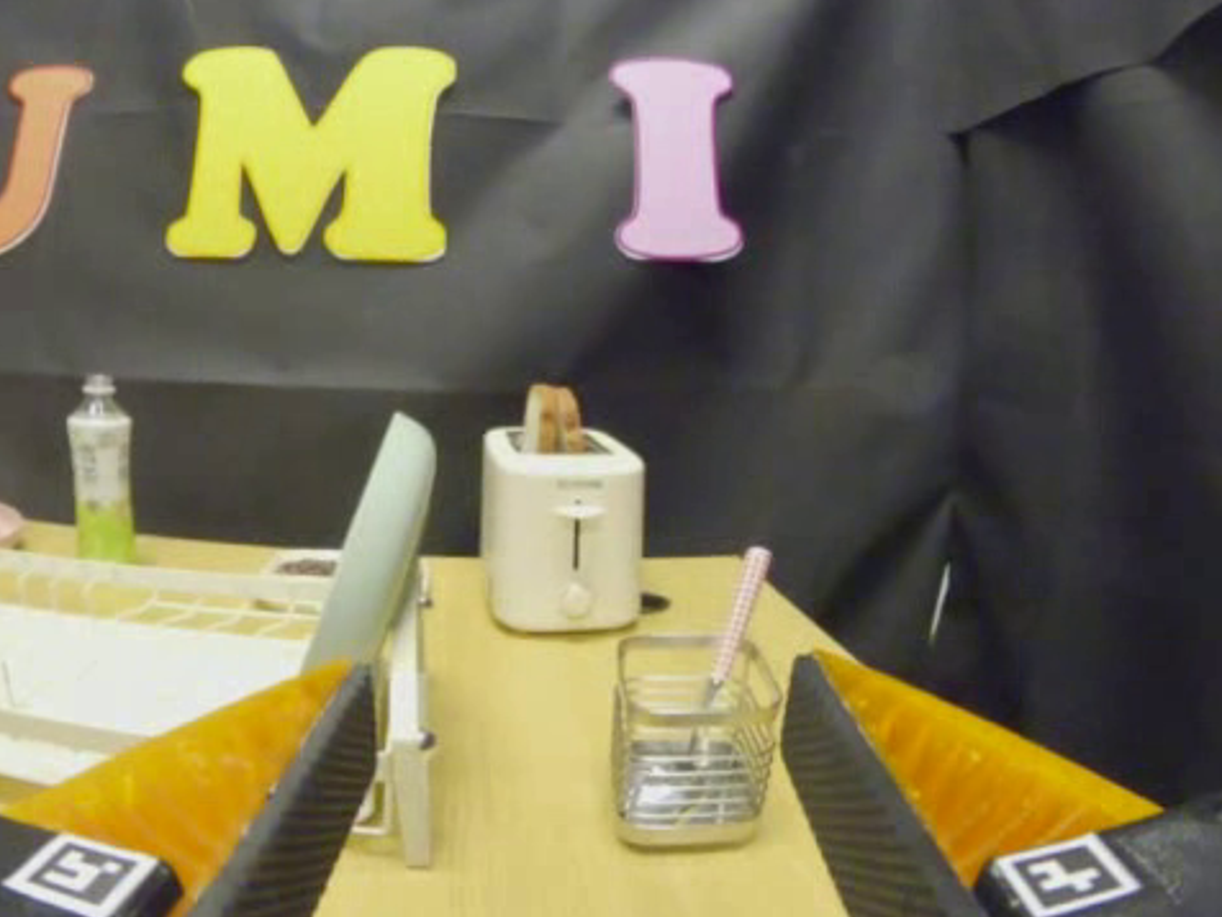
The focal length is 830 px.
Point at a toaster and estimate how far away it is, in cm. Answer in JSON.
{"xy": [560, 530], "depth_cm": 63.2}
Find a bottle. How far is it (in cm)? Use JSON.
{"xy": [103, 466], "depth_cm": 64.6}
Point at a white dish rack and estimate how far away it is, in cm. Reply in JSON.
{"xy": [3, 653], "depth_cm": 40.5}
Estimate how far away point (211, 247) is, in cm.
91.3
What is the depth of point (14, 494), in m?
0.85
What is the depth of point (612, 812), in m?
0.34
